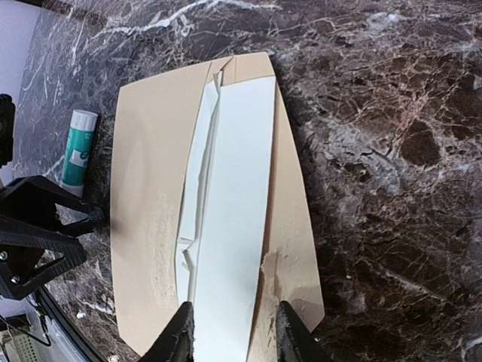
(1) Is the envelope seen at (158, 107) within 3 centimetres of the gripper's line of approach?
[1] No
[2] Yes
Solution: 1
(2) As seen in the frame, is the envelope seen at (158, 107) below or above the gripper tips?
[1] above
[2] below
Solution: 1
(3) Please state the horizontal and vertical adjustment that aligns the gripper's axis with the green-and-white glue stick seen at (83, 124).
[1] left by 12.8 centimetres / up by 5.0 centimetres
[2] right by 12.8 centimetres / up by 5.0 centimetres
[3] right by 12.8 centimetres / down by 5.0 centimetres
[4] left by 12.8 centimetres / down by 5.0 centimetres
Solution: 1
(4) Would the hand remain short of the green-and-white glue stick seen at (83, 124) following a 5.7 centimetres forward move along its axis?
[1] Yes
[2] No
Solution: 1
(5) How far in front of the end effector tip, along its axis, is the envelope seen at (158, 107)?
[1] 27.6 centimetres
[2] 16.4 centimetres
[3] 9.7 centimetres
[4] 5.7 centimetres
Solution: 3
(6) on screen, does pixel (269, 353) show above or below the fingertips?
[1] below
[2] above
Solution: 1
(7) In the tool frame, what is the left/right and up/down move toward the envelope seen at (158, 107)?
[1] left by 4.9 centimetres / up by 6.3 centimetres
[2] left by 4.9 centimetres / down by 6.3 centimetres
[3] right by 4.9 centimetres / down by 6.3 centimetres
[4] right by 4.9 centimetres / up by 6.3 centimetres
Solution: 1
